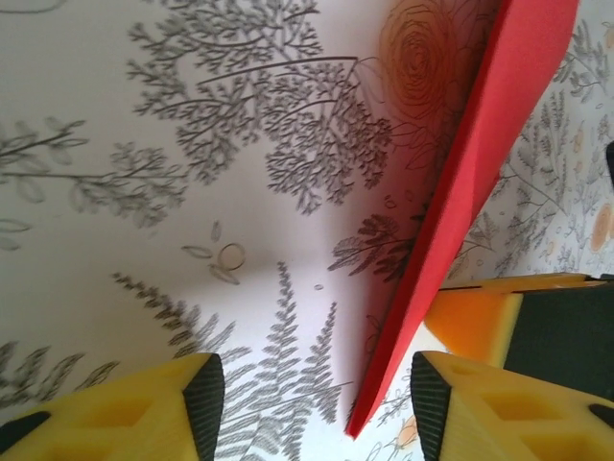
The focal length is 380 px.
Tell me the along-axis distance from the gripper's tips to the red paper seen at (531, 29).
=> 102 millimeters.
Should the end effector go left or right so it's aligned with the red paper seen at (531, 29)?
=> Right.
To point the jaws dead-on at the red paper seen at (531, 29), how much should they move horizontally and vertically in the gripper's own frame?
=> Right by 88 millimeters / up by 80 millimeters.
